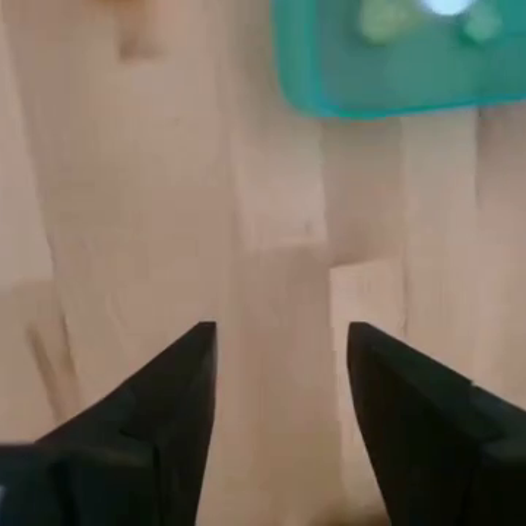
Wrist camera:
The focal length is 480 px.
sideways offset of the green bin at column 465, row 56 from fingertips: 106 mm right
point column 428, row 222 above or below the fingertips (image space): above
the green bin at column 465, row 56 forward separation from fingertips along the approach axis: 175 mm
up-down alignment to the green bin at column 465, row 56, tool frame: 71 mm up
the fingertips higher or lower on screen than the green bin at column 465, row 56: lower
